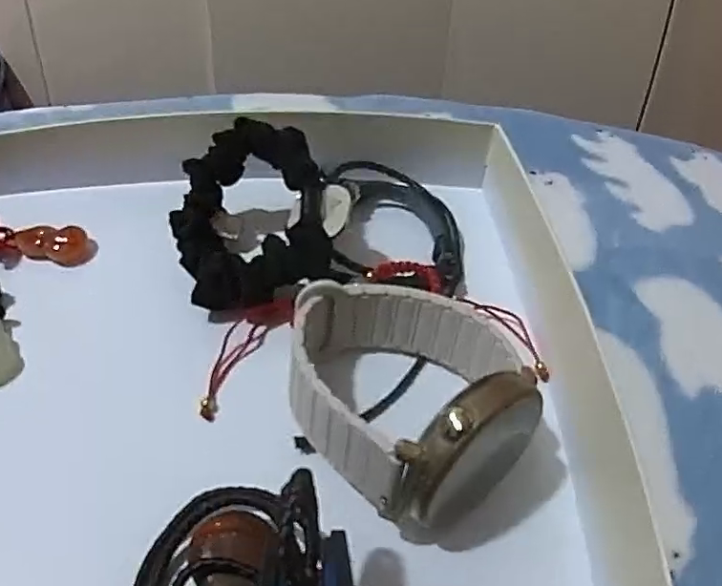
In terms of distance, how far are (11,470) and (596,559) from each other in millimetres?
171

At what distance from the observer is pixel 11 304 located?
0.193 meters

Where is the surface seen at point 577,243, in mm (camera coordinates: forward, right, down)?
(244, 94, -24)

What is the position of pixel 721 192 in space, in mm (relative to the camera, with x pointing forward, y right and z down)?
(298, 212, -68)

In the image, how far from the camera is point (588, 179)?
0.284 metres

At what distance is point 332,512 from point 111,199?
6.73 inches

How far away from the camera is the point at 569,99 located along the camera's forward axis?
1039 mm

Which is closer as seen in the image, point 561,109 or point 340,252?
point 340,252

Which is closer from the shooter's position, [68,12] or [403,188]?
[403,188]

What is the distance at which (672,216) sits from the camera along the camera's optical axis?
10.65 inches

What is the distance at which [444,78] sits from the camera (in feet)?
3.353

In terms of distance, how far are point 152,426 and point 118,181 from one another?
0.443 feet

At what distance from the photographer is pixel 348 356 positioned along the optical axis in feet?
0.614

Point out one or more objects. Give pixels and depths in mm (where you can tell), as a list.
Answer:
- white-strapped gold wristwatch [425,399]
- amber-brown pendant [229,542]: 123 mm
- tray floor [110,389]: 170 mm
- black fabric scrunchie [248,227]: 232 mm

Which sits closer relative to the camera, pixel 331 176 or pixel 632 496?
pixel 632 496

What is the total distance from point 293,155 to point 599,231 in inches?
5.51

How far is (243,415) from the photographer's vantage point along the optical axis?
0.168 meters

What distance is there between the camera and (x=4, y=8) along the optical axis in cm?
82.1
